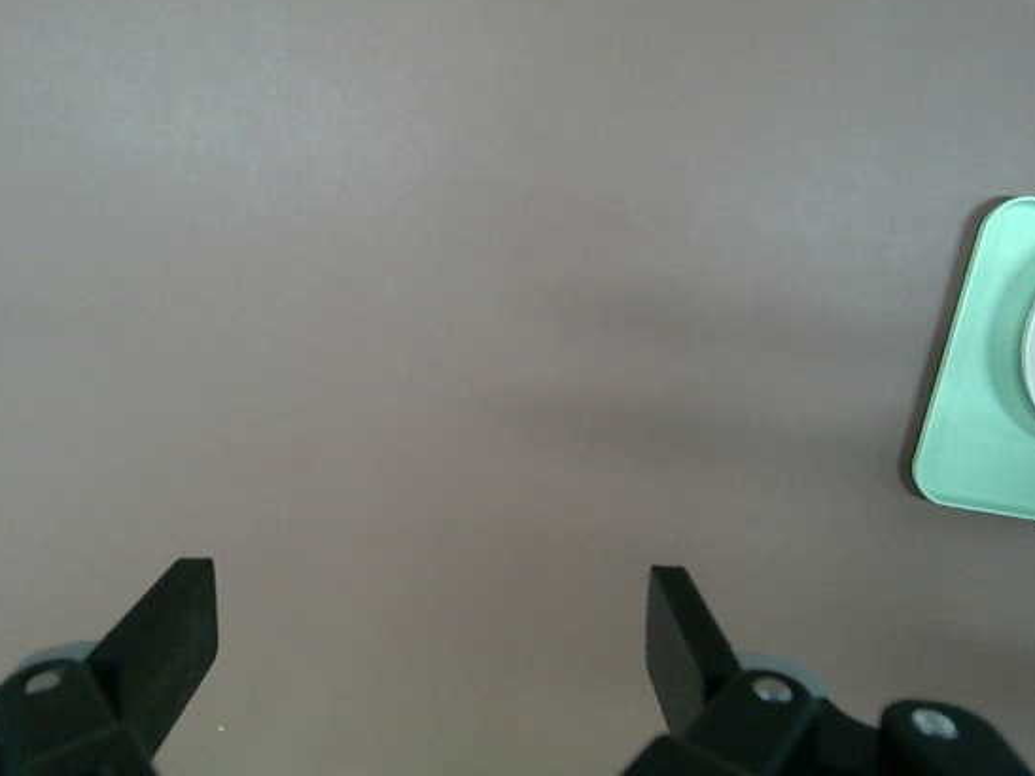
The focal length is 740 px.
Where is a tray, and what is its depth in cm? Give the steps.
Location: (975, 417)
Opposite edges: (995, 207), (995, 511)
Apparent span = 511 - 207 = 304 px
Physical span ≈ 26.1 cm
Depth = focal length * physical span / apparent span = 740 * 26.1 / 304 = 63.5 cm
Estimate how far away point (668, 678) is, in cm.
13.3
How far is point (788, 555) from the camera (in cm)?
63.8
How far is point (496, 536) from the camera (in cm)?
63.1
